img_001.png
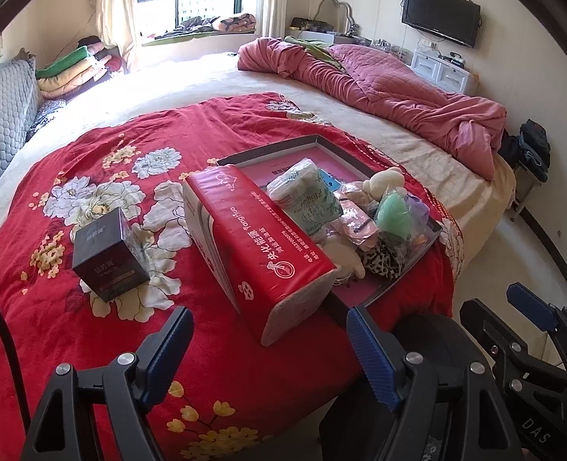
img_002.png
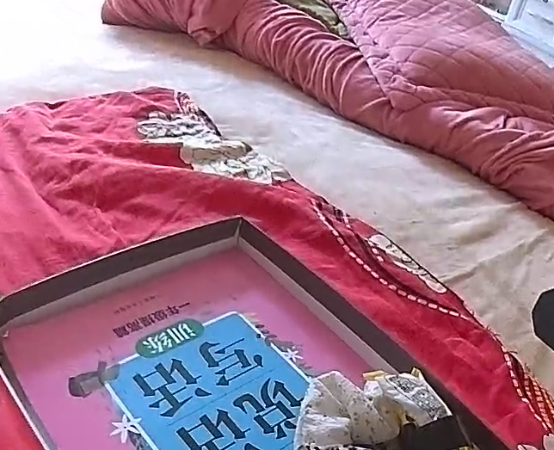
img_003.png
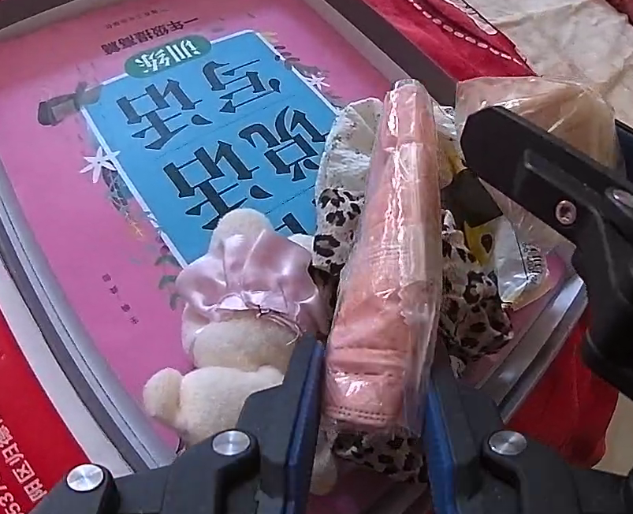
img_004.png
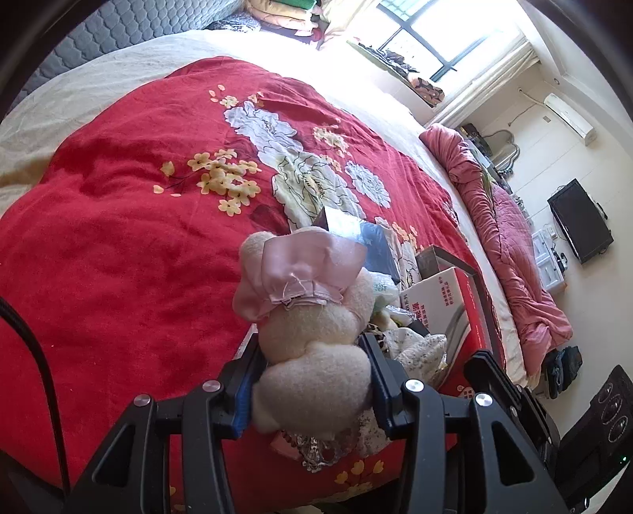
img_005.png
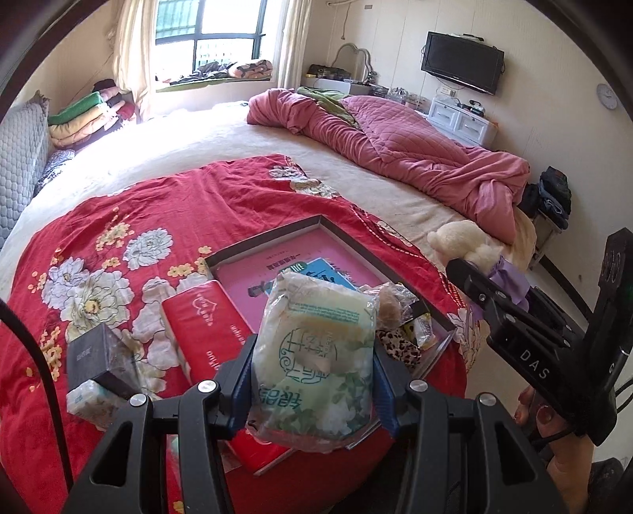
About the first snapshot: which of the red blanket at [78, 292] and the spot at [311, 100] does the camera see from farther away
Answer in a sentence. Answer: Comparing the red blanket at [78, 292] with the spot at [311, 100], the object at greater depth is the spot at [311, 100].
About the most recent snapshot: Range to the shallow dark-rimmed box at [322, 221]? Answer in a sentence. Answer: The distance from the camera to the shallow dark-rimmed box at [322, 221] comes out to 43.4 cm.
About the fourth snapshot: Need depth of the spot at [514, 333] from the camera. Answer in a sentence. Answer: Seen from the camera, the spot at [514, 333] lies at a depth of 61.9 cm.
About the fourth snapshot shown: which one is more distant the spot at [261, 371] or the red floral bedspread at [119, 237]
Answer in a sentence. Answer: Of the pair the spot at [261, 371] and the red floral bedspread at [119, 237], the one farther out is the red floral bedspread at [119, 237].
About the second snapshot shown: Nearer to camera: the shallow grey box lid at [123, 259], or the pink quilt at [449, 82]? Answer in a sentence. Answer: Between the shallow grey box lid at [123, 259] and the pink quilt at [449, 82], the one that comes first in depth is the shallow grey box lid.
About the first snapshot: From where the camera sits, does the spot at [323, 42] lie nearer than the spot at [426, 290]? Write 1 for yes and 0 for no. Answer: 0
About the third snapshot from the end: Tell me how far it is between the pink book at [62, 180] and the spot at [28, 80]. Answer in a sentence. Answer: The distance from the pink book at [62, 180] to the spot at [28, 80] is 6.8 cm.
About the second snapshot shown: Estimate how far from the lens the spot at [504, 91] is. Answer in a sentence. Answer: The distance between the lens and the spot at [504, 91] is 78.2 cm.
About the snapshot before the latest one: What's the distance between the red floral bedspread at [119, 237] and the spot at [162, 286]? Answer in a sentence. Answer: Taking depth into account, the red floral bedspread at [119, 237] and the spot at [162, 286] are 5.7 cm apart.
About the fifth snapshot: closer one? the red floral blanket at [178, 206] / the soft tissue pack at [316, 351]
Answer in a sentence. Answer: Of the red floral blanket at [178, 206] and the soft tissue pack at [316, 351], nearest the camera position is the soft tissue pack.
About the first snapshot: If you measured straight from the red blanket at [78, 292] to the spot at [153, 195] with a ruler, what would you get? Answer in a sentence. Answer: The direct distance between the red blanket at [78, 292] and the spot at [153, 195] works out to 19.3 cm.
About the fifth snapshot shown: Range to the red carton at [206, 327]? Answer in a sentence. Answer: The range from the camera to the red carton at [206, 327] is 19.7 cm.
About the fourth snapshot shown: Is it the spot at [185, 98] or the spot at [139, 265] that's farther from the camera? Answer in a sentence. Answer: Depth comparison of the spot at [185, 98] and the spot at [139, 265]: the farther is the spot at [185, 98].
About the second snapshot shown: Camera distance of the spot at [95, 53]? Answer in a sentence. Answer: The z-distance from the camera to the spot at [95, 53] is 91.9 cm.
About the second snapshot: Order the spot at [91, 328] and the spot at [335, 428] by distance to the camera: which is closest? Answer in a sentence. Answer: Checking the spot at [91, 328] against the spot at [335, 428], the one with less depth is the spot at [335, 428].
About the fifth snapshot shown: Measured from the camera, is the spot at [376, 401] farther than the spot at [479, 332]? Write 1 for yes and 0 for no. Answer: 0
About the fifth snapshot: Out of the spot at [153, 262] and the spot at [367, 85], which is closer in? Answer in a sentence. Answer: The nearer to the camera, of the spot at [153, 262] and the spot at [367, 85], is the spot at [153, 262].
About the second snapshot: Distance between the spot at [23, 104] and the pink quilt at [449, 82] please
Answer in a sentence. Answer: Between the spot at [23, 104] and the pink quilt at [449, 82], the distance is 60.0 cm.
